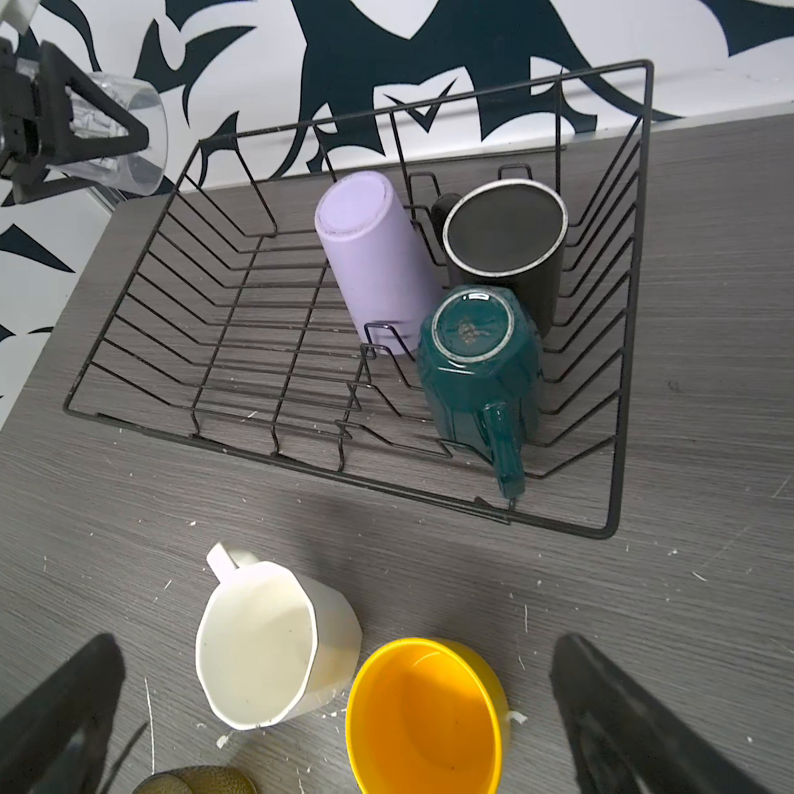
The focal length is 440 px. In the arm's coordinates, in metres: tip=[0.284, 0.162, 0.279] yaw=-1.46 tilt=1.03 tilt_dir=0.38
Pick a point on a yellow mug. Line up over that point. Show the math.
Yellow mug: pixel (427, 715)
Spot straight below the gripper: (501, 665)
Offset right in the picture ≈ -0.053 m
Offset up in the picture ≈ -0.028 m
Picture right, in the arm's axes = (cos(yaw), sin(yaw)) = (cos(-1.46), sin(-1.46)) = (0.111, -0.994)
Picture up, in the arm's axes = (-sin(yaw), cos(yaw)) = (0.994, 0.111)
Move = offset right * picture right + offset up * picture up = -0.053 * (0.111, -0.994) + (-0.028) * (0.994, 0.111) = (-0.034, 0.050) m
New position = tip + move = (0.284, 0.162) + (-0.034, 0.050) = (0.250, 0.212) m
Distance to move = sqrt((-0.034)^2 + 0.050^2) = 0.060 m
Lined up already (within 0.02 m)? 0.060 >= 0.02, so no
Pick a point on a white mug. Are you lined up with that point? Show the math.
White mug: pixel (281, 635)
Spot straight below the gripper: (501, 665)
Offset right in the picture ≈ -0.155 m
Offset up in the picture ≈ 0.017 m
Picture right, in the arm's axes = (cos(yaw), sin(yaw)) = (cos(-1.46), sin(-1.46)) = (0.111, -0.994)
Picture up, in the arm's axes = (-sin(yaw), cos(yaw)) = (0.994, 0.111)
Move = offset right * picture right + offset up * picture up = -0.155 * (0.111, -0.994) + 0.017 * (0.994, 0.111) = (0.000, 0.156) m
New position = tip + move = (0.284, 0.162) + (0.000, 0.156) = (0.284, 0.318) m
Distance to move = sqrt(0.000^2 + 0.156^2) = 0.156 m
Lined up (within 0.02 m)? 0.156 >= 0.02, so no
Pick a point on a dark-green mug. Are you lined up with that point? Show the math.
Dark-green mug: pixel (480, 337)
Spot straight below the gripper: (501, 665)
Offset right in the picture ≈ 0.029 m, ignoring height (the point only appears left of the landing spot because of the viewpoint)
Offset up in the picture ≈ 0.152 m
Picture right, in the arm's axes = (cos(yaw), sin(yaw)) = (cos(-1.46), sin(-1.46)) = (0.111, -0.994)
Picture up, in the arm's axes = (-sin(yaw), cos(yaw)) = (0.994, 0.111)
Move = offset right * picture right + offset up * picture up = 0.029 * (0.111, -0.994) + 0.152 * (0.994, 0.111) = (0.154, -0.012) m
New position = tip + move = (0.284, 0.162) + (0.154, -0.012) = (0.438, 0.150) m
Distance to move = sqrt(0.154^2 + (-0.012)^2) = 0.154 m
Lined up (within 0.02 m)? 0.154 >= 0.02, so no
